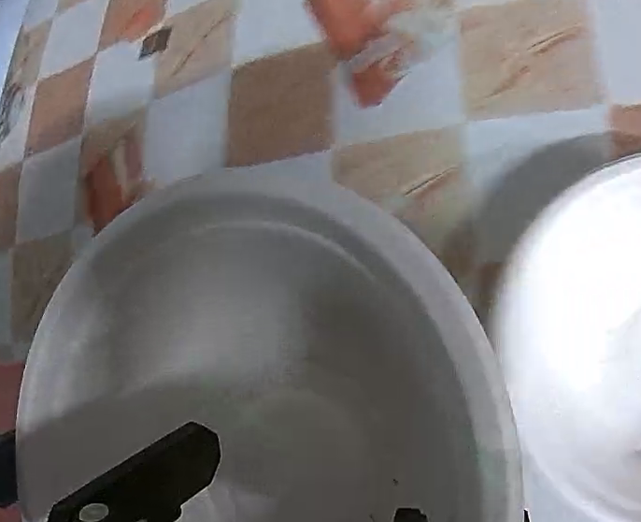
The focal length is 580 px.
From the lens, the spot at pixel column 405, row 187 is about 9.6 in away.
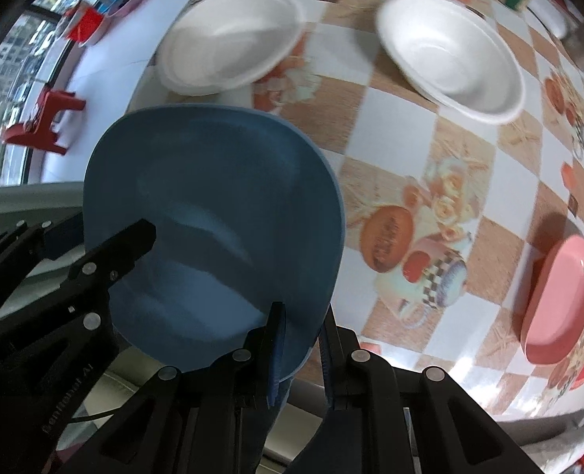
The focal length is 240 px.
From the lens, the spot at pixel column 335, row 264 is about 3.7 in away.
